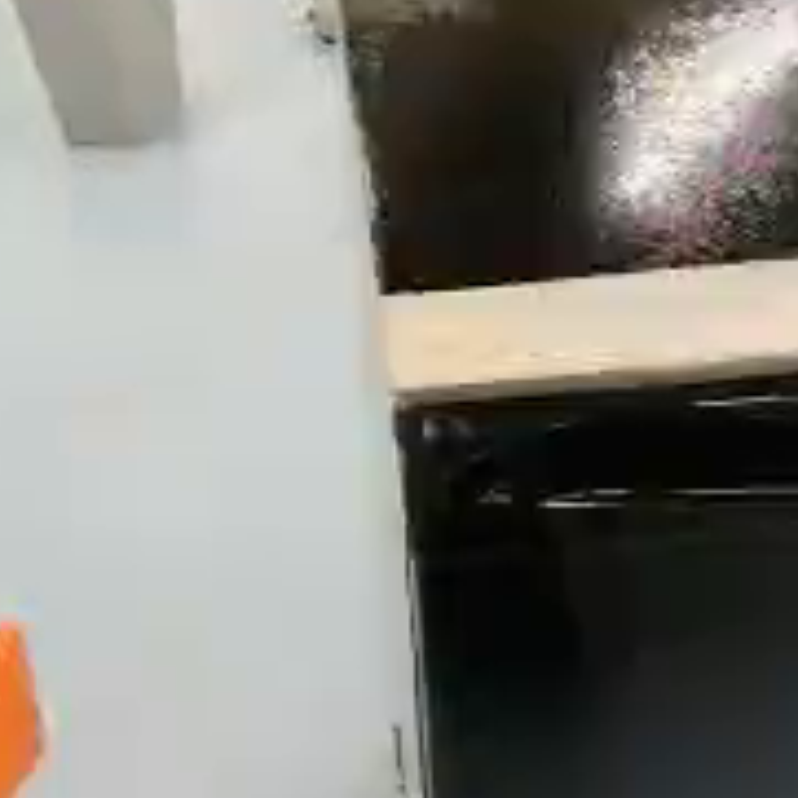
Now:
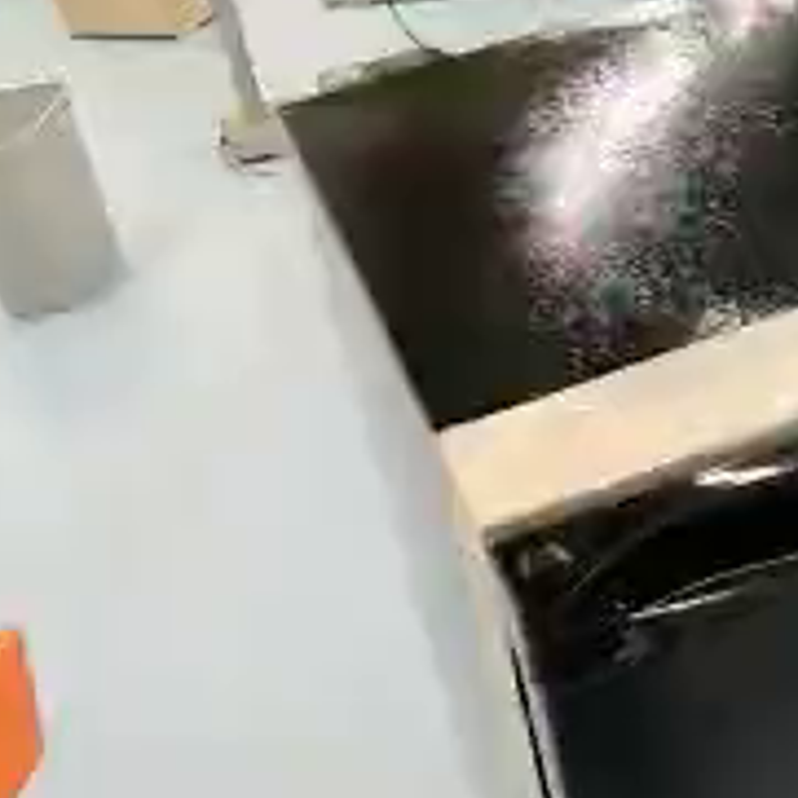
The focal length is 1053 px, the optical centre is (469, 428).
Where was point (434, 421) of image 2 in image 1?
[386, 286]
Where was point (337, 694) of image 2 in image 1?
[291, 572]
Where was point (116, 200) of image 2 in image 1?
[193, 50]
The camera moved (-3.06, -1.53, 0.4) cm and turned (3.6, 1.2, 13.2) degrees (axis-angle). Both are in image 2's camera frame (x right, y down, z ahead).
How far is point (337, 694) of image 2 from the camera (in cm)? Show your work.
Same point in image 1: (291, 572)
Lens distortion: small
With the camera's turn undone = (291, 572) rotated by (-3.6, -1.2, -13.2) degrees = (312, 680)
Parallax in x = 312 - 337 = -25 px
Pixels from centre = 312 - 469 = -157 px
Depth = (focal length * move right - pixels from centre * move ahead) / parallax = (1053 * (-3.06) - (-157) * 0.4) / (-25) = (-3222.18 - (-62.8)) / (-25) = -3159.38 / (-25) = 126.4 cm
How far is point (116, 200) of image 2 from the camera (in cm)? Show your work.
Same point in image 1: (193, 50)
Lens distortion: small
With the camera's turn undone = (193, 50) rotated by (-3.6, -1.2, -13.2) degrees = (104, 194)
Parallax in x = 104 - 116 = -12 px
Pixels from centre = 104 - 469 = -365 px
Depth = (focal length * move right - pixels from centre * move ahead) / parallax = (1053 * (-3.06) - (-365) * 0.4) / (-12) = (-3222.18 - (-146)) / (-12) = -3076.18 / (-12) = 256.3 cm
